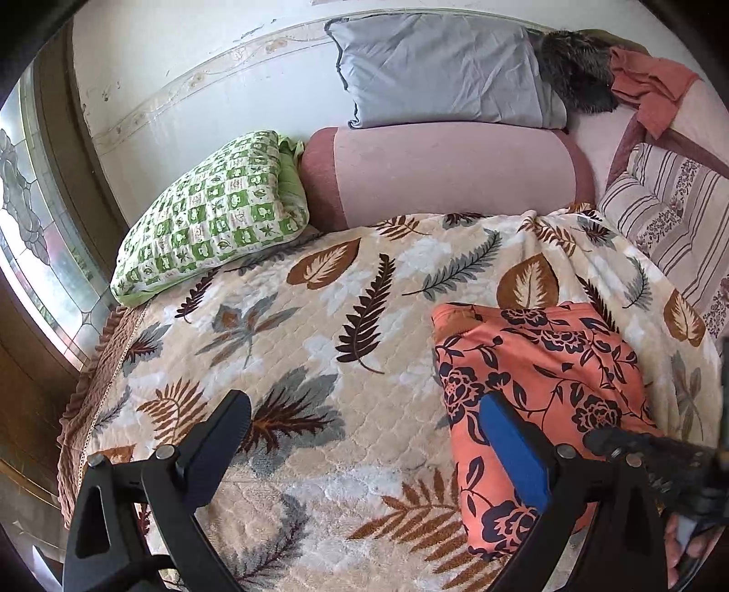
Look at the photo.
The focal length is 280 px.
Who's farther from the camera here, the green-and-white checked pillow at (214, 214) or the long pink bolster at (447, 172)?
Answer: It would be the long pink bolster.
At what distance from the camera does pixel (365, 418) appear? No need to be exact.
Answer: Roughly 29 centimeters from the viewpoint.
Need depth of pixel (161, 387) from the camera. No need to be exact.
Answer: Looks like 35 centimeters.
